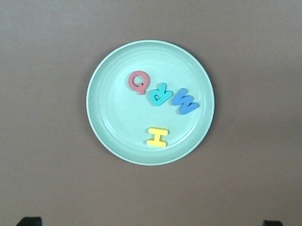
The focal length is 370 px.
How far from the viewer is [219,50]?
23.08 inches

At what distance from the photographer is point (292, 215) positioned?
2.103 ft

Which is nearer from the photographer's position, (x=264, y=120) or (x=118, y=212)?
(x=264, y=120)

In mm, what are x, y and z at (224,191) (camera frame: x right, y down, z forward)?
(125, 134, 636)

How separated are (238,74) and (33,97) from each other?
0.33 meters

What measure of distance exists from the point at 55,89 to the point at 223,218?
1.177ft

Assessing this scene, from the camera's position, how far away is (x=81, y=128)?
62.1cm

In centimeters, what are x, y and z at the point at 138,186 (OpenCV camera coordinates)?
(-2.0, 12.4, 63.9)

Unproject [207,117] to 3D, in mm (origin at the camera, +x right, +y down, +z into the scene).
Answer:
(90, 7, 588)

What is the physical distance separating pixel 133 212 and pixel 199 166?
0.458 feet

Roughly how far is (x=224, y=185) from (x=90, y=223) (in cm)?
23.9

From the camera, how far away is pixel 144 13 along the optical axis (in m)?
0.58

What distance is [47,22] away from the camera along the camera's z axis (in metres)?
0.59

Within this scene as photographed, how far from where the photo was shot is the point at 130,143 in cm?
61.5

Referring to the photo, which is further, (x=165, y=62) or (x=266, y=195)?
(x=266, y=195)

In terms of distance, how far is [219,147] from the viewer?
2.035ft

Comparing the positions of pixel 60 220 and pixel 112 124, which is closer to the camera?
pixel 112 124

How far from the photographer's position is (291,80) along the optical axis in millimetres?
592

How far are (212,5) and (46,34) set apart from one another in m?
0.27

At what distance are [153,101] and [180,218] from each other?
0.21 meters

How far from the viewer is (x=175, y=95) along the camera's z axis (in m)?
0.60
